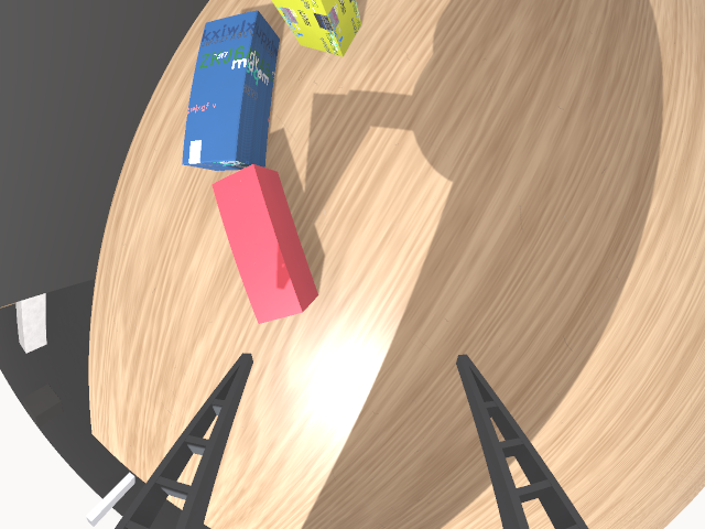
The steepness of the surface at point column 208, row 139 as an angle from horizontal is 0°.
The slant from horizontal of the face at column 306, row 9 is 90°.
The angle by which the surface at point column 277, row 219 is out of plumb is 0°.
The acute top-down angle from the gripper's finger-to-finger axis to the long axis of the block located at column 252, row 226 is 71°.
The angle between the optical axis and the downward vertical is 13°.
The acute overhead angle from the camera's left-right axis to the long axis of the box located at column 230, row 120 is 86°.
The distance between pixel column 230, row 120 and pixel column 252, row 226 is 2 in.
